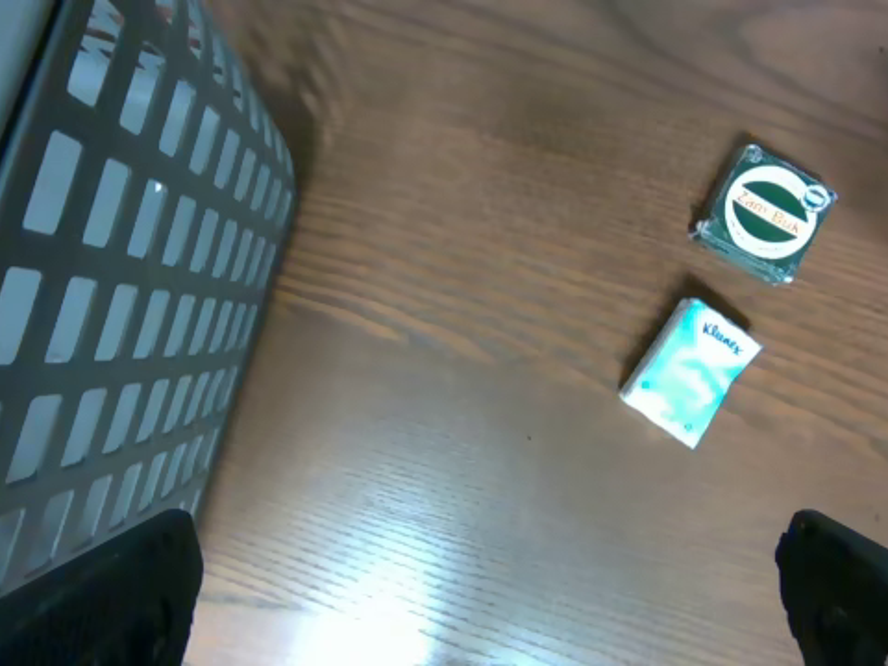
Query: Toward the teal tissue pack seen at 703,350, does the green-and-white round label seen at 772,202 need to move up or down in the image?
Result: down
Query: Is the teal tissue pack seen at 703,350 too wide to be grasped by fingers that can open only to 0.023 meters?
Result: yes
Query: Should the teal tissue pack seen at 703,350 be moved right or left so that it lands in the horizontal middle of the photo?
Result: left
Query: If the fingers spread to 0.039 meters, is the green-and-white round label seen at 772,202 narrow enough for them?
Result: no
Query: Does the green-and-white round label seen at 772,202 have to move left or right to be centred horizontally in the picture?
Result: left
